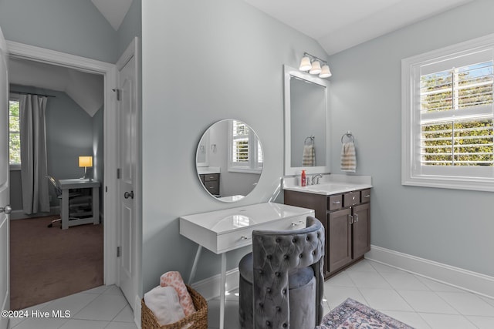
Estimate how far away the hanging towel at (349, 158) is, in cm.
323.0
